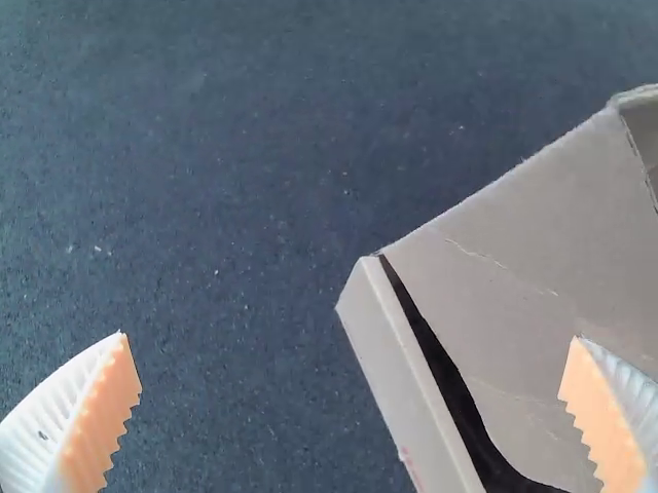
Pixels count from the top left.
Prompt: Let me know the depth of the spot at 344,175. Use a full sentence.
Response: From where the picture was taken, the spot at 344,175 is about 288 mm away.

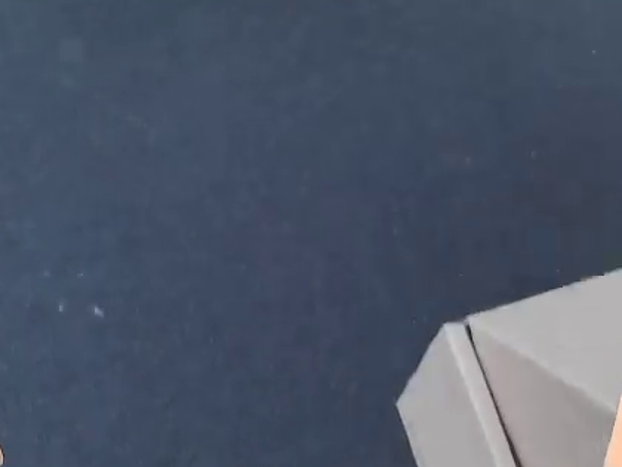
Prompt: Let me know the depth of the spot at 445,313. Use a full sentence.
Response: From where the picture was taken, the spot at 445,313 is about 338 mm away.

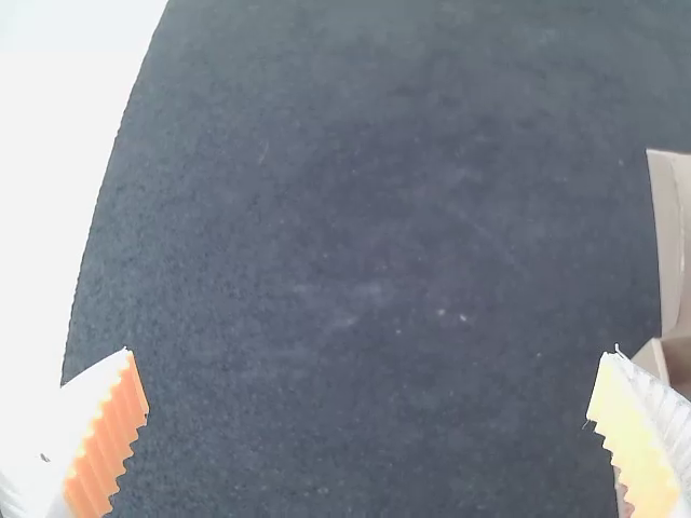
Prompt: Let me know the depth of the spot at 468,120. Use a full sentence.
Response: From where the picture was taken, the spot at 468,120 is about 550 mm away.

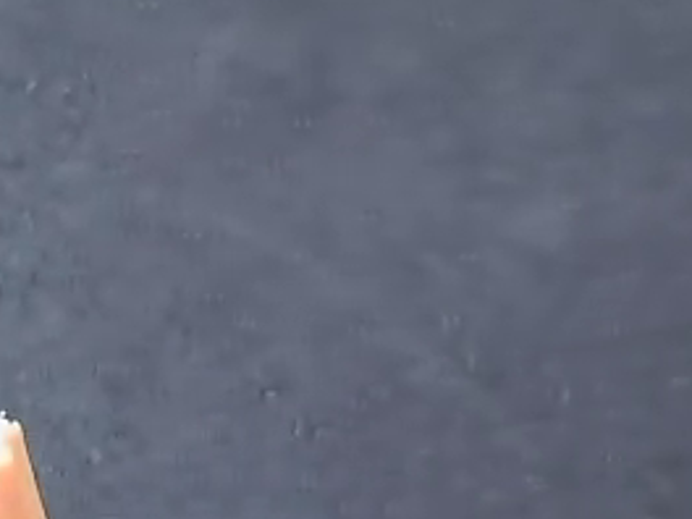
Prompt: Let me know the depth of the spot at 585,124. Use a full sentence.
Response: From where the picture was taken, the spot at 585,124 is about 316 mm away.

